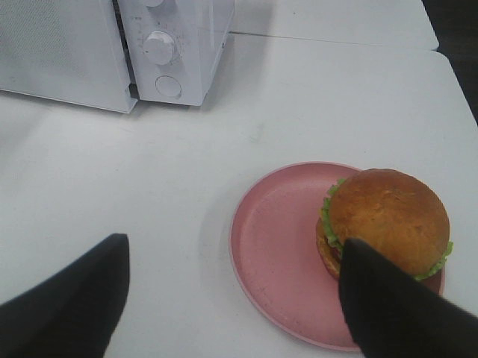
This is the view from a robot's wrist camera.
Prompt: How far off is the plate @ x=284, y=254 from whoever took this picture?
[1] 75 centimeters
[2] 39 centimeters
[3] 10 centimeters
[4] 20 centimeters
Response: 2

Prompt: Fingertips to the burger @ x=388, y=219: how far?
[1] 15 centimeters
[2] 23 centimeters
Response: 2

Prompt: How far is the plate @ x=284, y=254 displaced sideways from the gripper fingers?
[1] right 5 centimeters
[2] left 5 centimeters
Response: 1

